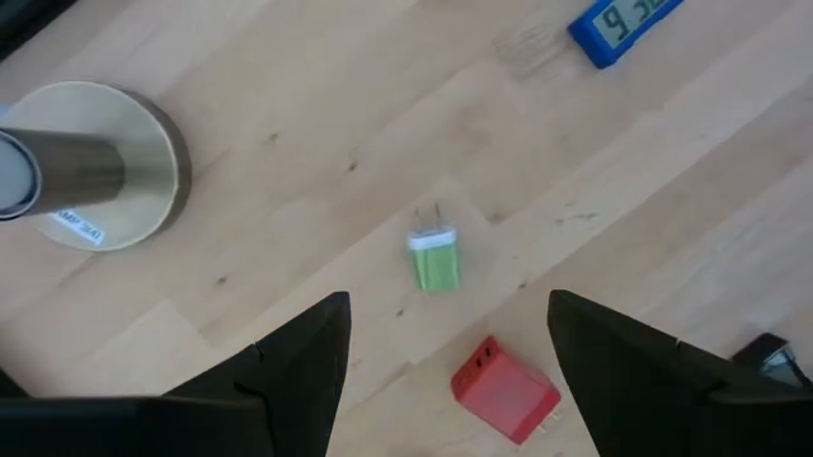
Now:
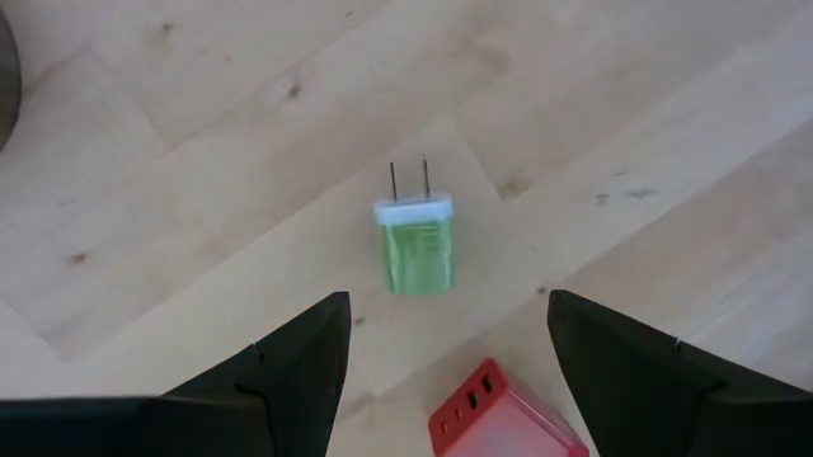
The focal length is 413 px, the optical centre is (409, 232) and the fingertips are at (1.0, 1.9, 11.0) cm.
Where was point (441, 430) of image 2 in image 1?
[458, 385]
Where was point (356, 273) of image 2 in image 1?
[396, 281]
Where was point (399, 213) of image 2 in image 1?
[423, 241]
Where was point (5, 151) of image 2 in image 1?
[181, 216]
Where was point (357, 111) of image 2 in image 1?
[392, 176]
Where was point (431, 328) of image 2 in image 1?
[448, 315]
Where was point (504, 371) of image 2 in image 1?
[500, 343]
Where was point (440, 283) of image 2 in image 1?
[452, 285]
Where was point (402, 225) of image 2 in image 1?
[425, 248]
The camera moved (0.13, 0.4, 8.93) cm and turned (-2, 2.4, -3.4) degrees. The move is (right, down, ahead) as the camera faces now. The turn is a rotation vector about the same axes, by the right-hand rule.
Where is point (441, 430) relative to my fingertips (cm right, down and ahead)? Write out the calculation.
Same point in image 1: (458, 385)
Lens distortion: small
Without the rotation = (458, 385) rotated by (2, -2.4, 3.4) degrees = (431, 370)
Disparity in y = 370 - 430 = -60 px
Pixels from centre = 370 - 232 = 138 px
Depth = (focal length × move down - pixels from centre × move ahead) / disparity = (413 × 0.4 - 138 × 8.93) / (-60) = (165.2 - 1232.34) / (-60) = -1067.14 / (-60) = 17.8 cm
Right of the camera = (x - centre x) × depth / focal length = (441 - 409) × 17.8 / 413 = 1.4 cm
Down from the camera = (y - centre y) × depth / focal length = (430 - 232) × 17.8 / 413 = 8.5 cm
Offset = (right, down, depth) - fingertips = (1.4, 8.5, 17.8) - (1.0, 1.9, 11.0) = (0.4, 6.6, 6.8) cm
Between the fingers? no
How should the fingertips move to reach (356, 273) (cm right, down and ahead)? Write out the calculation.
Same point in image 1: (396, 281)
Lens distortion: small
Without the rotation = (396, 281) rotated by (2, -2.4, 3.4) degrees = (376, 265)
Disparity in x = 376 - 356 = 20 px
Pixels from centre = 376 - 409 = -33 px
Depth = (focal length × move right - pixels from centre × move ahead) / disparity = (413 × 0.13 - (-33) × 8.93) / 20 = (53.69 - (-294.69)) / 20 = 348.38 / 20 = 17.4 cm
Right of the camera = (x - centre x) × depth / focal length = (356 - 409) × 17.4 / 413 = -2.2 cm
Down from the camera = (y - centre y) × depth / focal length = (273 - 232) × 17.4 / 413 = 1.7 cm
Offset = (right, down, depth) - fingertips = (-2.2, 1.7, 17.4) - (1.0, 1.9, 11.0) = (-3.2, -0.2, 6.4) cm
Between the fingers? no
